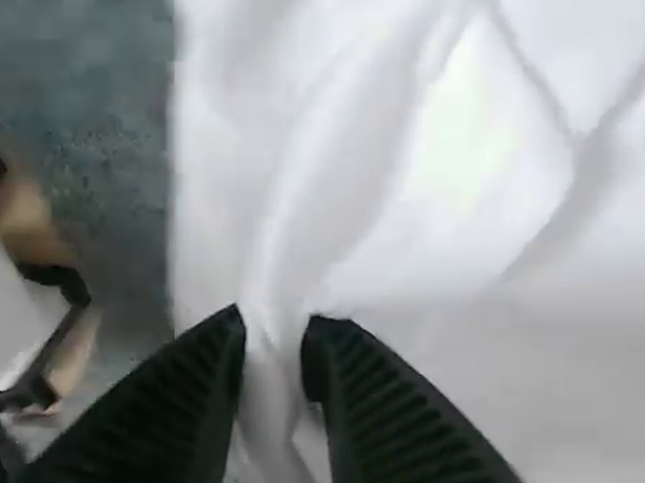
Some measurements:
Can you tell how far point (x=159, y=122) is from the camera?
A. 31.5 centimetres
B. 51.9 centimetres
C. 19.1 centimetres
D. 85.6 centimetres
C
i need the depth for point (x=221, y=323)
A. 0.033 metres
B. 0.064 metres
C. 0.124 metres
C
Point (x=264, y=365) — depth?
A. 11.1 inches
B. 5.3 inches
B
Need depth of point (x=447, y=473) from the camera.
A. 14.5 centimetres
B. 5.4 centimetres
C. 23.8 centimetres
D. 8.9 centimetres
D
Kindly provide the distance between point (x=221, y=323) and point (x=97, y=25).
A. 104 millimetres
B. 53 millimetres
A
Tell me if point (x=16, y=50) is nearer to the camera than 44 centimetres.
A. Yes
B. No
A
